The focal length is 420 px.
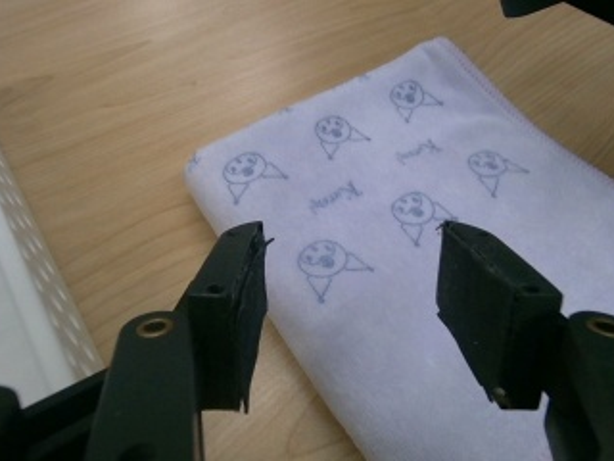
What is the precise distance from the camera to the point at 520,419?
14.1 centimetres

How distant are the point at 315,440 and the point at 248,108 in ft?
0.636

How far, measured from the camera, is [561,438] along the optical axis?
0.066 meters

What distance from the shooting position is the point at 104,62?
288mm

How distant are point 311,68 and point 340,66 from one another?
0.067 feet

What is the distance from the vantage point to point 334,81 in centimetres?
28.2

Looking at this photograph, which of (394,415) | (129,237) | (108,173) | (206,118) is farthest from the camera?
(206,118)

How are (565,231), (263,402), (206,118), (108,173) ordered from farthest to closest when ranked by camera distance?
(206,118) > (108,173) > (565,231) > (263,402)

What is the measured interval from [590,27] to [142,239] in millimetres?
373

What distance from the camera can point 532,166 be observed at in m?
0.207

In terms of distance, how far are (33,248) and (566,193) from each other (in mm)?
228

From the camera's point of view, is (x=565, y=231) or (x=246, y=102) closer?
(x=565, y=231)

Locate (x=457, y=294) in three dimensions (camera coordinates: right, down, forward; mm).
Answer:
(33, 14, 92)

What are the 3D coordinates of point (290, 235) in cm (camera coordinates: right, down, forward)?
(-0.7, 0.2, 17.6)

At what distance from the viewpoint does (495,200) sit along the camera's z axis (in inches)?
7.69

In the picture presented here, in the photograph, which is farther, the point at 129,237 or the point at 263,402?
the point at 129,237

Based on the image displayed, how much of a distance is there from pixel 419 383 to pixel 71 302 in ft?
0.488

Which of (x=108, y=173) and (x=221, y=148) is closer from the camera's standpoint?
(x=221, y=148)

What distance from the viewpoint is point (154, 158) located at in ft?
0.781

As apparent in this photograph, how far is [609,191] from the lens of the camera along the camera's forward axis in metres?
0.196

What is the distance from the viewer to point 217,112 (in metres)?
0.262

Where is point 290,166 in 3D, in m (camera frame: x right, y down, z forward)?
(-0.008, -0.031, 0.198)
